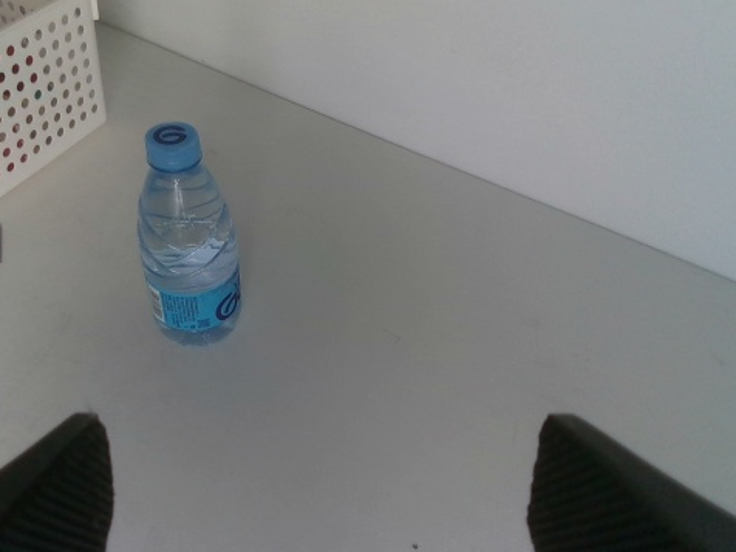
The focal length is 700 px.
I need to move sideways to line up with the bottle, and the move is 7 centimetres left.
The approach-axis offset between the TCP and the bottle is 32 centimetres.
